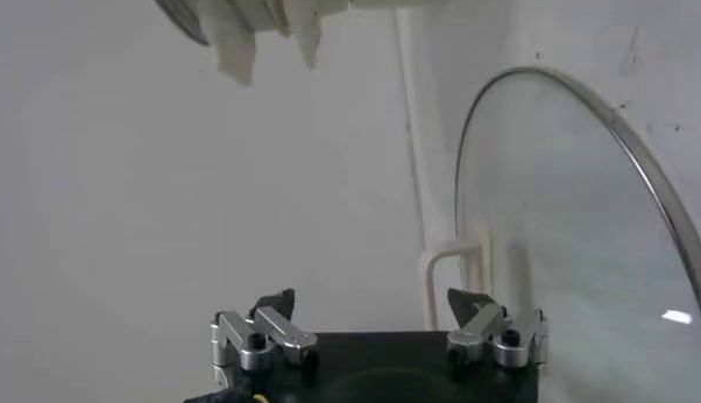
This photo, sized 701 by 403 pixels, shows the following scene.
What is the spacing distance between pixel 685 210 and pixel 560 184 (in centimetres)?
7.1

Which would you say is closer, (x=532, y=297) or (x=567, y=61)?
(x=567, y=61)

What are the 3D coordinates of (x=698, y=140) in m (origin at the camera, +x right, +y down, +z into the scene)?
(0.112, -0.020, 0.121)

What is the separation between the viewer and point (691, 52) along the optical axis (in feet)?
0.394

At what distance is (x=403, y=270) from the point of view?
2.065ft

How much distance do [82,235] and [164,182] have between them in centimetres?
16.2

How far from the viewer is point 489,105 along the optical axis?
27.3 centimetres

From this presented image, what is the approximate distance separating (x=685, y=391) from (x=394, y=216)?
0.490 meters

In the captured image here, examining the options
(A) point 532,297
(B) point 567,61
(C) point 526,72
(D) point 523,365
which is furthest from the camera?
(A) point 532,297

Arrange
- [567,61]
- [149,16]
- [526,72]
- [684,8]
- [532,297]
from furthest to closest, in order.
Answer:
[149,16]
[532,297]
[526,72]
[567,61]
[684,8]

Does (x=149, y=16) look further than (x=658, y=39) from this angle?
Yes

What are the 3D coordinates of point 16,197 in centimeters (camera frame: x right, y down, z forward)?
(-53.5, -0.6, 60.9)

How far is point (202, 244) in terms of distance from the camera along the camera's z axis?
0.621 meters

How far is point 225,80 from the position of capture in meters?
0.604

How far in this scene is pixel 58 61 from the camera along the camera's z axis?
594mm

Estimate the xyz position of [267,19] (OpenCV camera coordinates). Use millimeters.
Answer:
(-62, -135, 284)

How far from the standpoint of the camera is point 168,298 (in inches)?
24.62

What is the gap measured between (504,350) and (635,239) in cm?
6.9

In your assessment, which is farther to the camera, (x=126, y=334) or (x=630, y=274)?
(x=126, y=334)

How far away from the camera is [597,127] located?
0.546ft

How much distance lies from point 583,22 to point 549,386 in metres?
0.212

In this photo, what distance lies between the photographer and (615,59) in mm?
152

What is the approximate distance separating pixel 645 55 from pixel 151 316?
0.698 m
